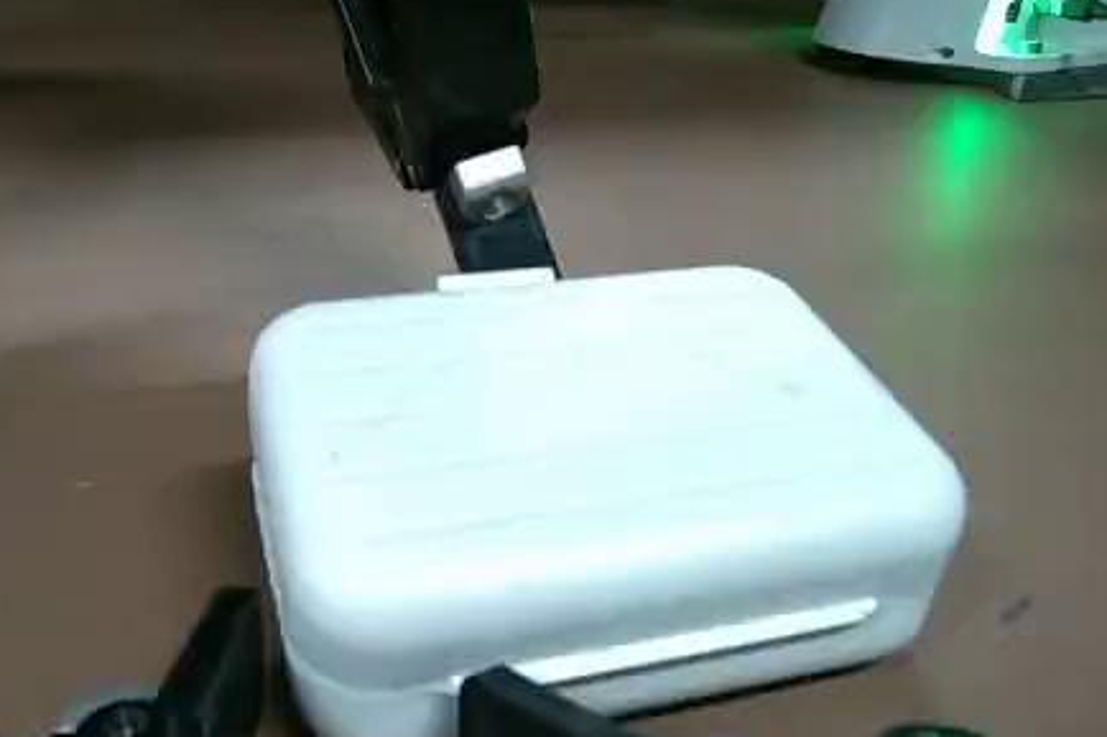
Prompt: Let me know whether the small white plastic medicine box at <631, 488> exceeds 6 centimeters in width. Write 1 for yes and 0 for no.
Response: 1

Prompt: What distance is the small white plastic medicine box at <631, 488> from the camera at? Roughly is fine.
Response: 0.14 meters from the camera.

